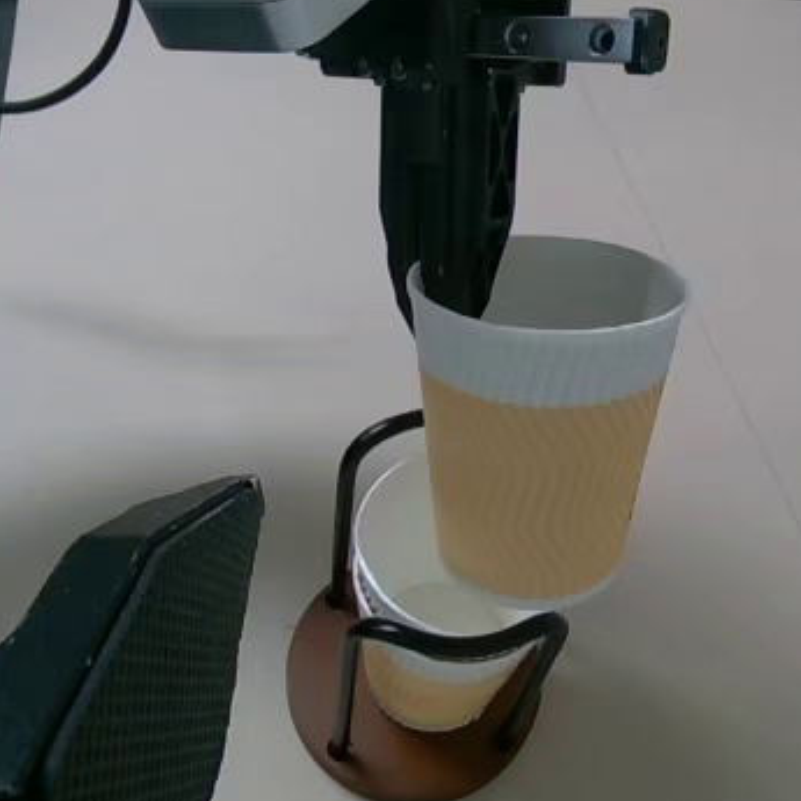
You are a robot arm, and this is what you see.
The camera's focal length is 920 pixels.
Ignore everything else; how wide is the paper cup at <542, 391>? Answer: Around 60 millimeters
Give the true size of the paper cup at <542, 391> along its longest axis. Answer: Around 105 millimeters
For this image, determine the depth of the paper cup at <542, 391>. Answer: Around 218 millimeters
